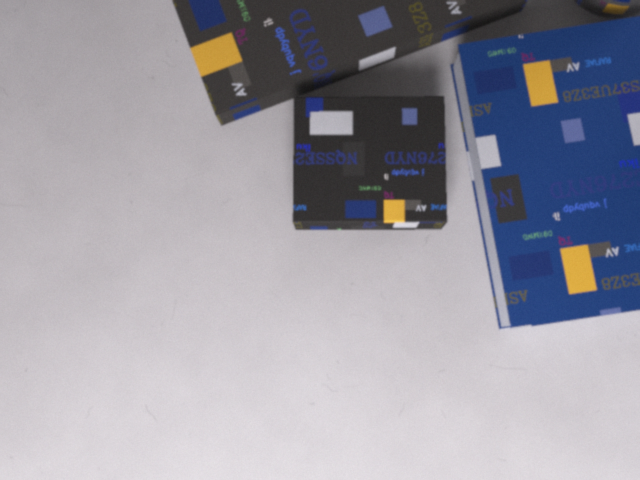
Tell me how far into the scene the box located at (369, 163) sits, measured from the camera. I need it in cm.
42.5
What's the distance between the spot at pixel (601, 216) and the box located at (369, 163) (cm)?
13.6
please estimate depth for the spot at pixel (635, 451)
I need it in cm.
42.5
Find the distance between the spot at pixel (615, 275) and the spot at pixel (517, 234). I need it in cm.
5.9
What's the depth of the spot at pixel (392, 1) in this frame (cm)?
44.6
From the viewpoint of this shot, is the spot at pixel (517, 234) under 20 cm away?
no
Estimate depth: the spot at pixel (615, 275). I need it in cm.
40.8
